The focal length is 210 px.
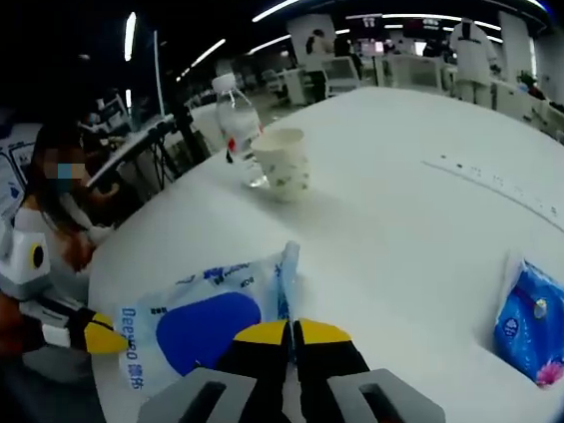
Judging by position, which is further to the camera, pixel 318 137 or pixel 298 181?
pixel 318 137

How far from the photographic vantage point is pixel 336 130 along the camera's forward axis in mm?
440

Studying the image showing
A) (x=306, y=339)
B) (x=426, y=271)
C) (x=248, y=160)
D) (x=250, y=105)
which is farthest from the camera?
(x=248, y=160)

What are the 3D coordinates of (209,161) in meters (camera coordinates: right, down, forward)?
(-0.187, -0.130, 0.509)

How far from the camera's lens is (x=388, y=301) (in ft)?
0.475

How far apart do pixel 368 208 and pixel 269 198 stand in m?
0.139

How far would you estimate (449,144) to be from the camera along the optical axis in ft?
0.959

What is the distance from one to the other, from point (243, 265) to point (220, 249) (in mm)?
62

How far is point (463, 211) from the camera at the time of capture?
0.180 meters

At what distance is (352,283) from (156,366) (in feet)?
0.674

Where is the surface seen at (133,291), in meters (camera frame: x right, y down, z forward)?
(-0.214, 0.112, 0.230)

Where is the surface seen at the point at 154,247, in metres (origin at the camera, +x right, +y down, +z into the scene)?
(-0.207, 0.057, 0.292)

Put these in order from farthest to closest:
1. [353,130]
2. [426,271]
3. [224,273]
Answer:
[353,130] → [224,273] → [426,271]

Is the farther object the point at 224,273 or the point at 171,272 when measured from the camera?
the point at 171,272

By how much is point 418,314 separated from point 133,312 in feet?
0.939

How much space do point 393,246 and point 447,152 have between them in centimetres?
24.7

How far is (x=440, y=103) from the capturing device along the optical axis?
493mm

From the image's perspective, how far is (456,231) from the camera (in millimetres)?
167

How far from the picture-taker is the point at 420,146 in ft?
1.009

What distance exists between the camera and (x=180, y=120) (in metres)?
0.541

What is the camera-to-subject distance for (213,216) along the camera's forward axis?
306 mm

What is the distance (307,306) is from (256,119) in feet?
0.817

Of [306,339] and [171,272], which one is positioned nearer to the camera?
[306,339]
